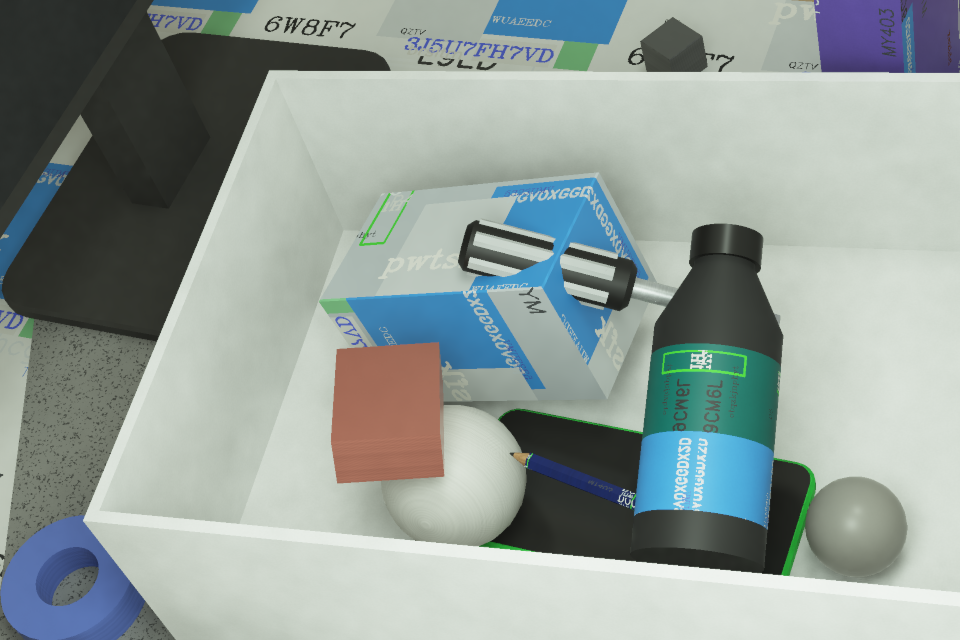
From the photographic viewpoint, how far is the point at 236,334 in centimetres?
83.6

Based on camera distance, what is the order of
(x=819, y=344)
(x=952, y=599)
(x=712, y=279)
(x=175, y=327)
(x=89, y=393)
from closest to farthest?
(x=952, y=599), (x=712, y=279), (x=175, y=327), (x=819, y=344), (x=89, y=393)

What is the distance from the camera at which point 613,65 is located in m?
0.989

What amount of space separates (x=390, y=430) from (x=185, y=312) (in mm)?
122

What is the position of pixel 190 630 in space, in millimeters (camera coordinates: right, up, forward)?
(-131, -141, 791)

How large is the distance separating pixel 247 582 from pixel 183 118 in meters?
0.343

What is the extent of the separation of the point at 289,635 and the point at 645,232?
27.9 cm

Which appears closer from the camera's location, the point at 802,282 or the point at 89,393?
the point at 802,282

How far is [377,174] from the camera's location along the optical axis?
90.6 centimetres

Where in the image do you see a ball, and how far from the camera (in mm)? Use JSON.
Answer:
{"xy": [856, 526], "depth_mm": 726}

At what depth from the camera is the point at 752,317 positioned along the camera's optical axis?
0.698 metres

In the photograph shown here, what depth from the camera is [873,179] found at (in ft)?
2.695

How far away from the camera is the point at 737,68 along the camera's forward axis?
96.5 centimetres

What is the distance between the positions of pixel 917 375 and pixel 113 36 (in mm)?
436

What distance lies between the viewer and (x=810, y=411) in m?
0.813

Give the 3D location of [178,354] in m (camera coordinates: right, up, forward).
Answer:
(-0.135, -0.015, 0.782)

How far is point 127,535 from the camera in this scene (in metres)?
0.724

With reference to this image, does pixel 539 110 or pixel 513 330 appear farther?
pixel 539 110

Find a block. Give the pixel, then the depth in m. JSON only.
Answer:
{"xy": [674, 49], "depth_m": 0.950}
